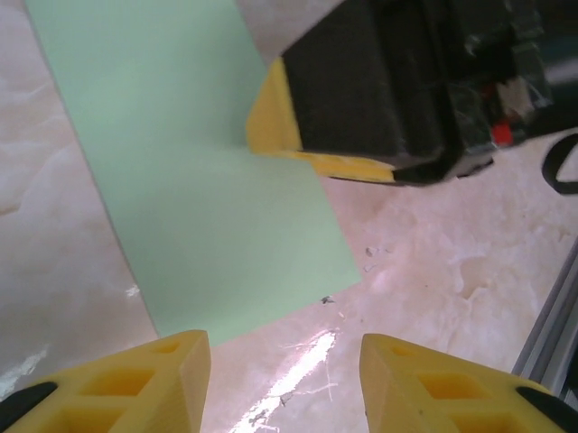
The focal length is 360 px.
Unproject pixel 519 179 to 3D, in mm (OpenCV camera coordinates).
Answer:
(224, -38, 333)

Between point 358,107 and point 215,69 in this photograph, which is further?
point 215,69

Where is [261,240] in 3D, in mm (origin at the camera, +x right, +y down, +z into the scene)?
(-12, 11, 194)

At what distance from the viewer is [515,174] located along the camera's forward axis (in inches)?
13.06

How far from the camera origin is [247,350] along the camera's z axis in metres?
0.177

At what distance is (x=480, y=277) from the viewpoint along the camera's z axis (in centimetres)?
27.4

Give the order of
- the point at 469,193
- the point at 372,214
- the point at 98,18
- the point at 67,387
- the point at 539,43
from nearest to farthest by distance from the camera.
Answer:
the point at 67,387
the point at 539,43
the point at 98,18
the point at 372,214
the point at 469,193

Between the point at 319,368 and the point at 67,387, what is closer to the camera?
the point at 67,387

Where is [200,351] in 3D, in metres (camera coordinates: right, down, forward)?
(-0.020, 0.031, 0.084)

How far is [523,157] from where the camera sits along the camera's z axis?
0.347 metres

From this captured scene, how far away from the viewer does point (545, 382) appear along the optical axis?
28.3 cm

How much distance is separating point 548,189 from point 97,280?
408mm

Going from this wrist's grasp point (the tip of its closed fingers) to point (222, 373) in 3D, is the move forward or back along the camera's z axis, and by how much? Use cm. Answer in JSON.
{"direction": "forward", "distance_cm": 7.5}

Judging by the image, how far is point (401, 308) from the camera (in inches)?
9.00

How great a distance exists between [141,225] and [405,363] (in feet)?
0.439

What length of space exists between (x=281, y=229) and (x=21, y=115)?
13.3cm

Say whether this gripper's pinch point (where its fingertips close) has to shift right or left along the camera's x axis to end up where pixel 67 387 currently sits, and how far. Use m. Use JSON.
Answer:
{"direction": "left", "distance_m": 0.039}

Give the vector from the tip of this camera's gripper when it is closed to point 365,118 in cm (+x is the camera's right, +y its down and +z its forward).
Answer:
(2.5, -6.6, 1.7)

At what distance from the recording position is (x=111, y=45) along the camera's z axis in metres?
0.178

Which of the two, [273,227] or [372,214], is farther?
[372,214]

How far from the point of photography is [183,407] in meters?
0.072

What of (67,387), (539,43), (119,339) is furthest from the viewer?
(119,339)

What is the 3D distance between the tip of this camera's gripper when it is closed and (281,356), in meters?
0.098

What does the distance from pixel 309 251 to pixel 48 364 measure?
0.133 meters

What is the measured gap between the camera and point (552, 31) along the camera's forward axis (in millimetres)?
101

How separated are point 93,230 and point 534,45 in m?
0.175

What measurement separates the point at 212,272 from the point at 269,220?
0.044 m
